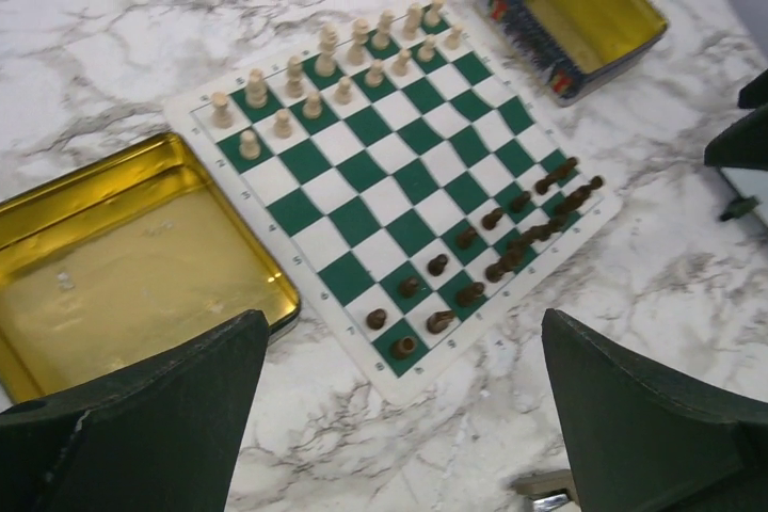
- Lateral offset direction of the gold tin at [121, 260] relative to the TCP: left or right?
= left
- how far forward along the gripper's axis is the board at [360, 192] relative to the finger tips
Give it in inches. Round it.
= 9
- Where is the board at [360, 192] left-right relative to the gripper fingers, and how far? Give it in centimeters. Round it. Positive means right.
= -5
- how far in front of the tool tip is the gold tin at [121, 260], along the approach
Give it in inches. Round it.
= 6
